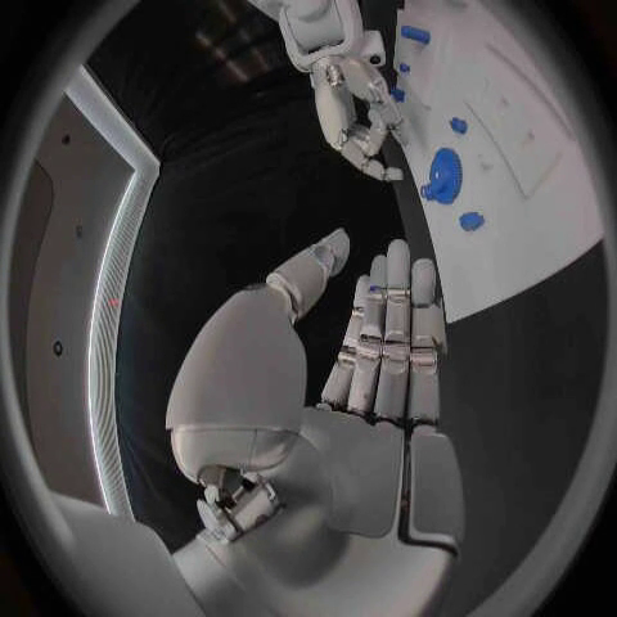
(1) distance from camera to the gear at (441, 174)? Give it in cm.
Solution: roughly 15 cm
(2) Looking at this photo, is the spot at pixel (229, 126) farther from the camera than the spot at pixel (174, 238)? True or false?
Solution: true
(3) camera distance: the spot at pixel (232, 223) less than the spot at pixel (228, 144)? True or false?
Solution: true
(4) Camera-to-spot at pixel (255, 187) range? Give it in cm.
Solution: roughly 79 cm
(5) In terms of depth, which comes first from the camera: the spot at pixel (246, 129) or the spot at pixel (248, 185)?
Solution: the spot at pixel (248, 185)
